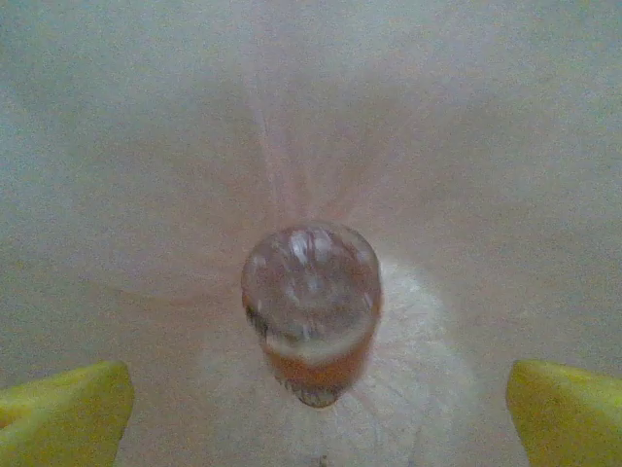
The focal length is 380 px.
side shift to align with the bin at (146,146)	15.0 cm left
the bin at (146,146) approach depth from the gripper tips	26.7 cm
